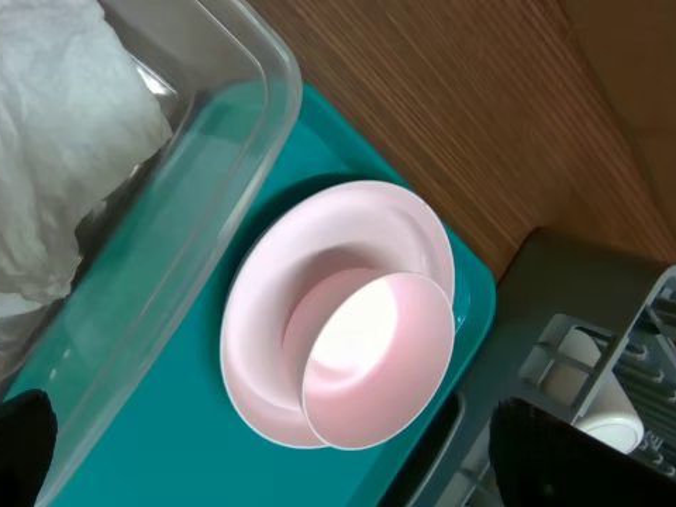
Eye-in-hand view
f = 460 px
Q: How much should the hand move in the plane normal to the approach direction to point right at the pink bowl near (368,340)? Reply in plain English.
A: You'd move 2.7 inches to the right and 5.3 inches down.
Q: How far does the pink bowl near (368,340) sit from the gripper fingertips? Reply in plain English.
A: The pink bowl near (368,340) is 10.1 inches away.
